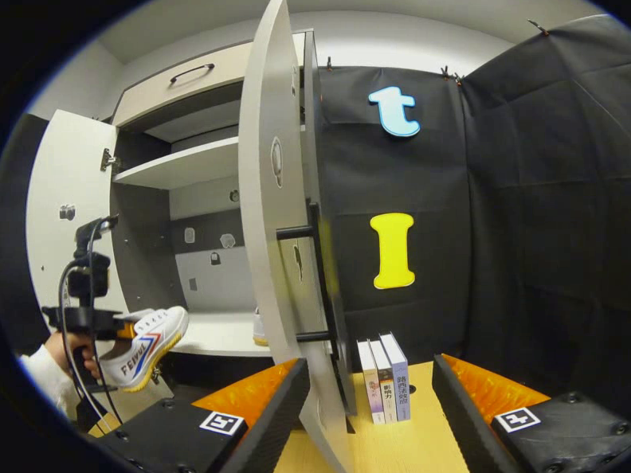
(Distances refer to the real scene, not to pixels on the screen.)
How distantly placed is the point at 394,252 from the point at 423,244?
12.3 centimetres

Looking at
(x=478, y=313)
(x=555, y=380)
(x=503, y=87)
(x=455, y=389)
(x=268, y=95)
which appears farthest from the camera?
(x=478, y=313)

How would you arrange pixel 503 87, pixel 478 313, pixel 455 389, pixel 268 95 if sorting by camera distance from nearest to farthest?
pixel 455 389 < pixel 268 95 < pixel 503 87 < pixel 478 313

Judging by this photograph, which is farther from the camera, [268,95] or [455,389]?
[268,95]

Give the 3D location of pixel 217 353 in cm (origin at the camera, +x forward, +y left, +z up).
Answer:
(45.9, 21.7, -26.6)

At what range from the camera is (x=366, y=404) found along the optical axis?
0.580m

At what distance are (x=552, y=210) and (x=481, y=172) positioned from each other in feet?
1.272

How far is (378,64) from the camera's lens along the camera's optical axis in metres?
0.960

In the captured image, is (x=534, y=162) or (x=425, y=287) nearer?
(x=534, y=162)

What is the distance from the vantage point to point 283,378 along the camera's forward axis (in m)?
0.117

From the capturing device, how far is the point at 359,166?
0.932m

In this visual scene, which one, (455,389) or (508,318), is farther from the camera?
(508,318)

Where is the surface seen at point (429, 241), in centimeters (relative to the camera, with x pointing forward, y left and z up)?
(93.6, -44.7, -2.1)

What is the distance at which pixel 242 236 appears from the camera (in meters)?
0.739

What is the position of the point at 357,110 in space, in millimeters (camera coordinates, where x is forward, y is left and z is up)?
(926, -144, 588)

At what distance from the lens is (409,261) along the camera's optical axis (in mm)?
946

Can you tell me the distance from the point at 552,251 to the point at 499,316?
1.276ft

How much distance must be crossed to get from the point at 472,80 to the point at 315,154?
3.388 feet

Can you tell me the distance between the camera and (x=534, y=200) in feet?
1.927

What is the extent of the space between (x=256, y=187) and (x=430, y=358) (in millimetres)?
1182

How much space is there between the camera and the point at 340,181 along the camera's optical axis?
93.8 cm

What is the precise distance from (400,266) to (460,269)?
27.3 cm

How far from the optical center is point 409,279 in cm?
95.2
